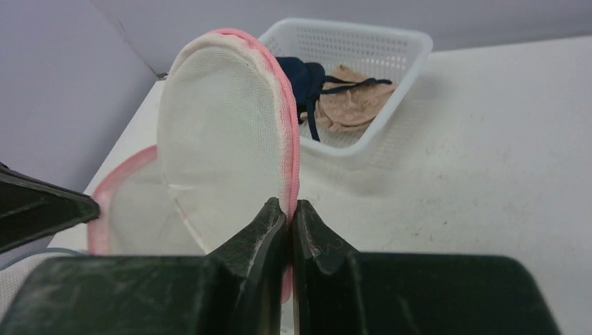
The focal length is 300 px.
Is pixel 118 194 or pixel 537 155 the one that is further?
pixel 537 155

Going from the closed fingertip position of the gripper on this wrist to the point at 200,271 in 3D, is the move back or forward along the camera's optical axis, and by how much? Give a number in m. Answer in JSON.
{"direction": "back", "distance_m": 0.112}

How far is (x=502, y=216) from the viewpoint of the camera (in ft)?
1.290

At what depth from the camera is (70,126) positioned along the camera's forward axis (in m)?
0.734

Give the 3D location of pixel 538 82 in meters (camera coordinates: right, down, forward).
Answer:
(0.394, -0.136, 0.481)

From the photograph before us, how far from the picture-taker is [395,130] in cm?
52.4

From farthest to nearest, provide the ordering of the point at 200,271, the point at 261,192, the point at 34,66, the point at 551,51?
1. the point at 34,66
2. the point at 551,51
3. the point at 261,192
4. the point at 200,271

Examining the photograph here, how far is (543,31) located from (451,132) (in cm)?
26.9

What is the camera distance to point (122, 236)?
24.7 cm

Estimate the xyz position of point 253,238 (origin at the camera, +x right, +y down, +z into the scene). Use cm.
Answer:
(-1.2, 2.2, 9.2)

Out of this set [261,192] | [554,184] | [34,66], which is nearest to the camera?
[261,192]

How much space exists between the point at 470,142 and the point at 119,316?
20.72 inches

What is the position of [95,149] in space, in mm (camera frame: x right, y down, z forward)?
(-524, -48, 793)

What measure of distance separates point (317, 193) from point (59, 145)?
64.2cm

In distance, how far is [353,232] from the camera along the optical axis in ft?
1.473

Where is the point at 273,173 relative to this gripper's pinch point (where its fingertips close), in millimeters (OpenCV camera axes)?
(-8, -15, 12)

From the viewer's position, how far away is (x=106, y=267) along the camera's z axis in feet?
0.108

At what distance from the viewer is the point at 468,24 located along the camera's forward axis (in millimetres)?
558

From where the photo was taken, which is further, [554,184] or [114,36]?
[114,36]

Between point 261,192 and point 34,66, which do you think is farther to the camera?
point 34,66

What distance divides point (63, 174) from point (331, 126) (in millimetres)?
666

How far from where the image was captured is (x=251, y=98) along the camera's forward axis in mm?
157

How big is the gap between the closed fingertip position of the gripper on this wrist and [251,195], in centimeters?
4.1

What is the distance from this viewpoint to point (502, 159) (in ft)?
1.421

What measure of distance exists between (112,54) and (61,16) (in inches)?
5.27

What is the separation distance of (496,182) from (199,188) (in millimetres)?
404

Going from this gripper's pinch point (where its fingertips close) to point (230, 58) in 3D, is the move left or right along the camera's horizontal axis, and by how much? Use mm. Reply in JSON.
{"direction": "left", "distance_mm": 29}
